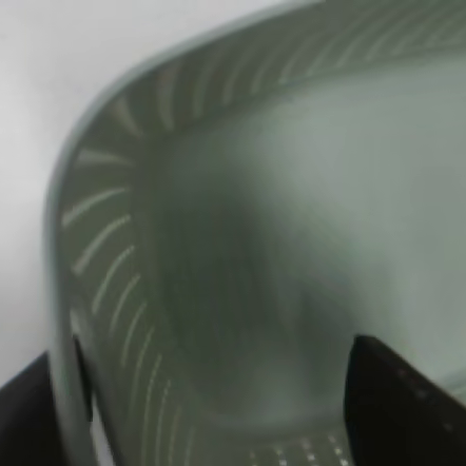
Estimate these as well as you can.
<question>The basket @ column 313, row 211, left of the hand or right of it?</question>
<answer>Pretty sure it's right.</answer>
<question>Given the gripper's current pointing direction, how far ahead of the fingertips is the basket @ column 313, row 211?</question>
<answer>The basket @ column 313, row 211: 8.6 cm.</answer>
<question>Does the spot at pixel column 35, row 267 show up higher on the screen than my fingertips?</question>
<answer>Yes.</answer>
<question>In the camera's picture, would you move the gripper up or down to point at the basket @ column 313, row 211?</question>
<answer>Up, in the image.</answer>
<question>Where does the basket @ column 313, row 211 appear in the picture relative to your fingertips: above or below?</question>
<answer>The basket @ column 313, row 211 appears above the fingertips in the picture.</answer>
